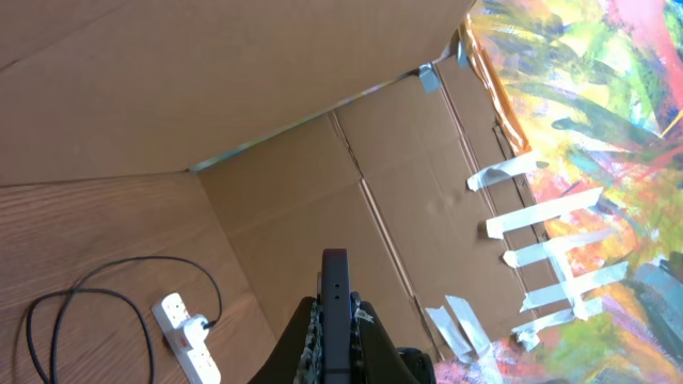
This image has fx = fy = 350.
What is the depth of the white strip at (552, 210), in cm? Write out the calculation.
Real size ~ 32.0 cm
Endpoints: (488, 231), (599, 196)
Size in pixels = sqrt((599 - 488)**2 + (231 - 196)**2) = 116 px
Depth = focal length * real size / size in pixels = 350 * 32.0 / 116 = 96.6 cm
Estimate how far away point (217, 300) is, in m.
0.85
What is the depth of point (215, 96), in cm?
52.0
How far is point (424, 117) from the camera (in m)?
0.96
